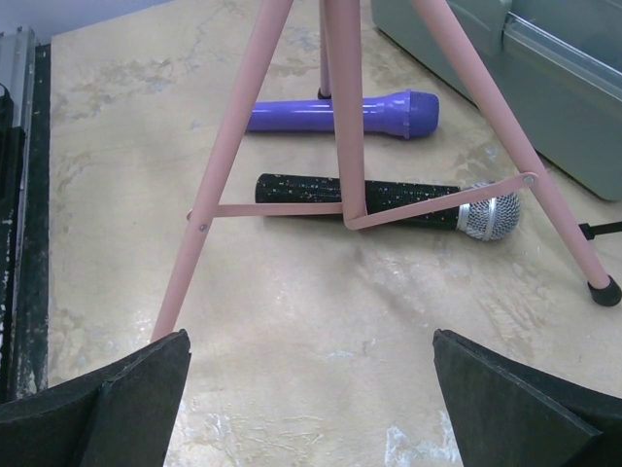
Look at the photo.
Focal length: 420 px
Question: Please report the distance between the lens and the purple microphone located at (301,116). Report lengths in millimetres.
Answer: 464 millimetres

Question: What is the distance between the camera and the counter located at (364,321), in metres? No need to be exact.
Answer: 0.35 metres

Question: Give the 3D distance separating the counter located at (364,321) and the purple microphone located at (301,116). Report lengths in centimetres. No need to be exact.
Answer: 24 centimetres

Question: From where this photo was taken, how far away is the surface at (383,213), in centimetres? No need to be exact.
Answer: 34 centimetres

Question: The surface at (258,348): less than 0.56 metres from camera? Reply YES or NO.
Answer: YES

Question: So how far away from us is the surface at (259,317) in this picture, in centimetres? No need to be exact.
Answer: 36 centimetres

